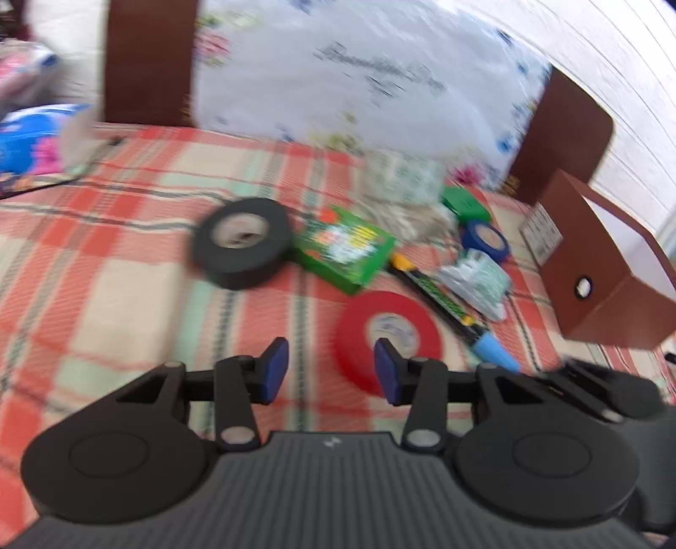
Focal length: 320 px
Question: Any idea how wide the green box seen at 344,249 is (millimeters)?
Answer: 66 millimeters

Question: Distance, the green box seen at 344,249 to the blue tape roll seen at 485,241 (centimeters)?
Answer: 16 centimeters

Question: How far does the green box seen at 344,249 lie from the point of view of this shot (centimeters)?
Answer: 23 centimeters

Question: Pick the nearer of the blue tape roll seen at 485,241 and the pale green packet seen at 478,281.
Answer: The pale green packet

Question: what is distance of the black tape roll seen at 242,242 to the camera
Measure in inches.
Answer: 8 inches

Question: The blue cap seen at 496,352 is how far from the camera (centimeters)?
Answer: 20 centimeters

